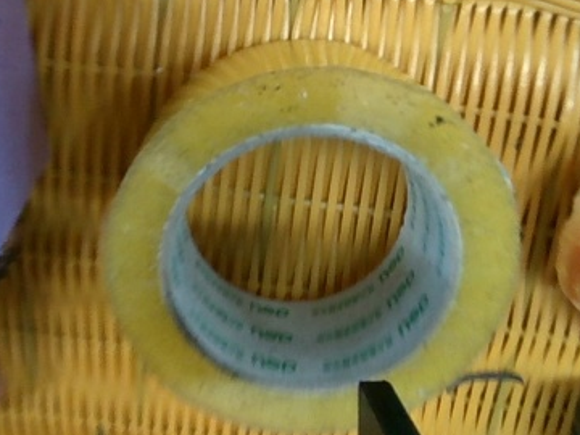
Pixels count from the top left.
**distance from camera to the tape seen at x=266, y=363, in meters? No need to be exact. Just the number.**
0.19

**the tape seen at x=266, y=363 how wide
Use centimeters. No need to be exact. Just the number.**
11

